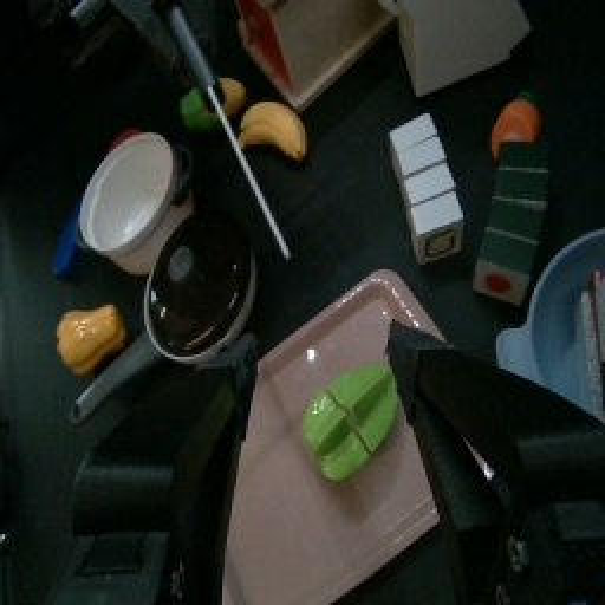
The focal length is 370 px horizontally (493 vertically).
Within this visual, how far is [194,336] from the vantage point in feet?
1.074

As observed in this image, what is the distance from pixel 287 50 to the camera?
394 millimetres

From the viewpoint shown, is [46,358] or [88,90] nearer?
[46,358]

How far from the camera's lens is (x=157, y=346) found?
13.51 inches

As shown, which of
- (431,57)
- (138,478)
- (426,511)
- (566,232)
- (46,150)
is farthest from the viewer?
(46,150)

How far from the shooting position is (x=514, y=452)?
73 millimetres

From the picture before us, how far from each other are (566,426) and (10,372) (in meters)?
0.534

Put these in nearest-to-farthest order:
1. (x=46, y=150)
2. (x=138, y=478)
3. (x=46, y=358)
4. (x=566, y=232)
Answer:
(x=138, y=478)
(x=566, y=232)
(x=46, y=358)
(x=46, y=150)

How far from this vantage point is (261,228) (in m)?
0.397

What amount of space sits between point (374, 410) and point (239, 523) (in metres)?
0.129

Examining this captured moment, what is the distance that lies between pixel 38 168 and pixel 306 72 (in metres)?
0.446

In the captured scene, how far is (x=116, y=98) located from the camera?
581mm

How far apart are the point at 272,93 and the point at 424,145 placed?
0.714 ft

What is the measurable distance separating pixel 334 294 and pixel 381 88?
0.648ft

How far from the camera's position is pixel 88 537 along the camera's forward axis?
7.0 centimetres

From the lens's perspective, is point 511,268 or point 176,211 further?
point 176,211

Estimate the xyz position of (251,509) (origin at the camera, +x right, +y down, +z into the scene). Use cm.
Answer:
(-4.2, 12.5, 29.6)

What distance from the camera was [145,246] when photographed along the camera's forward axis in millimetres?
376

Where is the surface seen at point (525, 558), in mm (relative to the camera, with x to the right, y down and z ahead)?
(43, 37, 71)

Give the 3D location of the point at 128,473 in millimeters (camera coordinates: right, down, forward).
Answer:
(-34, 25, 71)

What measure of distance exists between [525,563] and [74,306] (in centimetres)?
48.7

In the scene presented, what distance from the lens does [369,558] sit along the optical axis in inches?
10.14

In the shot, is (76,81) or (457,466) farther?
(76,81)
